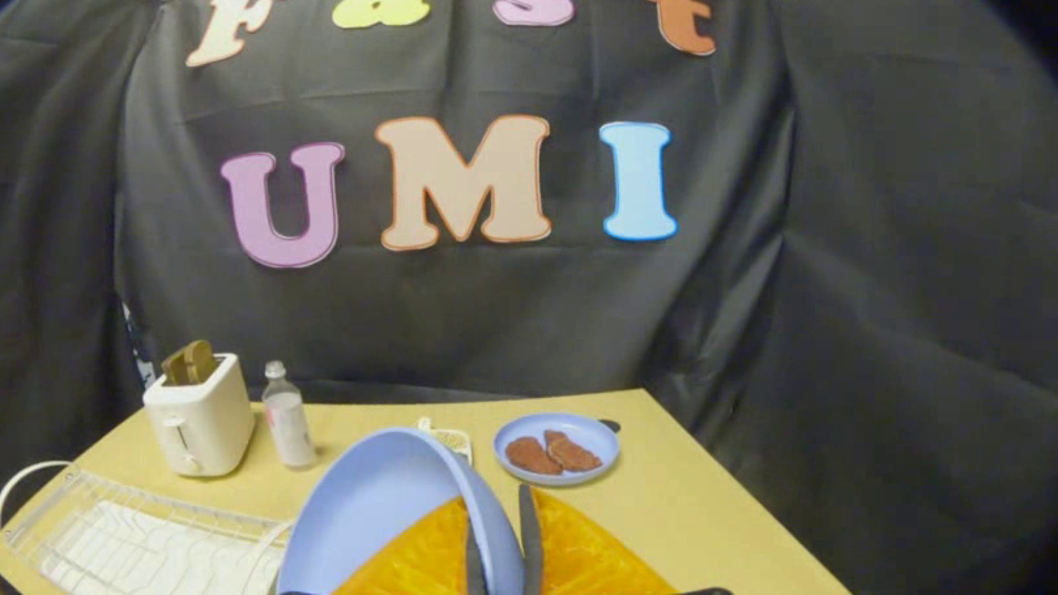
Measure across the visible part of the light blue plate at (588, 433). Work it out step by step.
True size: about 19.4 cm
Opposite edges: (494, 450), (618, 450)
Size in the image = 618 - 494 = 124 px
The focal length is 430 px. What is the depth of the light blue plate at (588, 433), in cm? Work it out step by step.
Depth = focal length * true size / size in the image = 430 * 19.4 / 124 = 67.3 cm
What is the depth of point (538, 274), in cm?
91.7
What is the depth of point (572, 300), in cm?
92.5
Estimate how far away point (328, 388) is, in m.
0.96
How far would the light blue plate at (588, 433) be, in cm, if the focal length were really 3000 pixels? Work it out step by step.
Depth = focal length * true size / size in the image = 3000 * 19.4 / 124 = 469.4 cm
